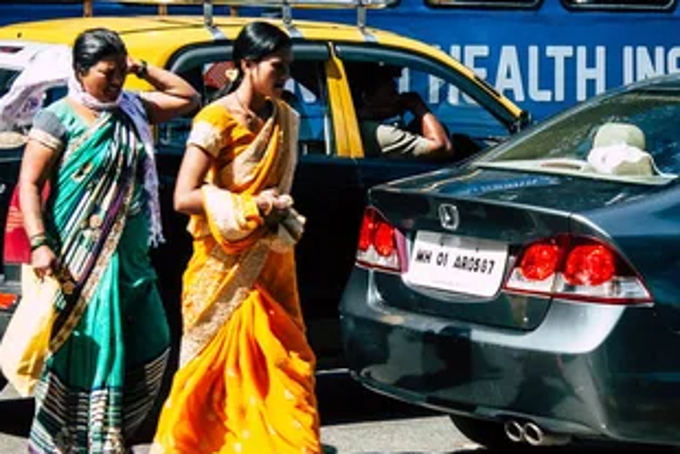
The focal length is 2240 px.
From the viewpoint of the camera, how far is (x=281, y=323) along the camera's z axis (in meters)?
7.31

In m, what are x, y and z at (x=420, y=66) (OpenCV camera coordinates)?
(0.34, -0.68, 9.56)

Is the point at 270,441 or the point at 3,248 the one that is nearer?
the point at 270,441

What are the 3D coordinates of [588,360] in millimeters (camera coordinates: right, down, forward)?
(790, 425, 7094)

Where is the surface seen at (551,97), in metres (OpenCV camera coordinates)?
(1.38, -0.84, 14.58)

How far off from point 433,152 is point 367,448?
1365 millimetres

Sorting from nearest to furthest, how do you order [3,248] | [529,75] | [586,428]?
[586,428] < [3,248] < [529,75]

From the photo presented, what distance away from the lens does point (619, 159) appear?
25.3 feet

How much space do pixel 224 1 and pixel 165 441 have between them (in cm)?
264

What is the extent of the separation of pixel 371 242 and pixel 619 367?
4.52ft

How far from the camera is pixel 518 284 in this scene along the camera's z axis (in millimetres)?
7351

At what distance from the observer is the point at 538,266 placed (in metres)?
7.29

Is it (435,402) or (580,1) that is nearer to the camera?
(435,402)

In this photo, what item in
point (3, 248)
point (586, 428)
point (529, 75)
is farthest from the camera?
point (529, 75)

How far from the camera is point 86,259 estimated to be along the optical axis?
772 cm

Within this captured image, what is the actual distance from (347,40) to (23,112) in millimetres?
1425

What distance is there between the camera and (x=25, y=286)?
25.8ft

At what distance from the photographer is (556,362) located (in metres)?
7.17

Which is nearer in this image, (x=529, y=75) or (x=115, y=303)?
(x=115, y=303)

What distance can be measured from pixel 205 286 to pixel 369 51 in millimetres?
2443

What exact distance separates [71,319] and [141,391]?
38cm

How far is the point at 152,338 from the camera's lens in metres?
7.91

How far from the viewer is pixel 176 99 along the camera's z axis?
826cm
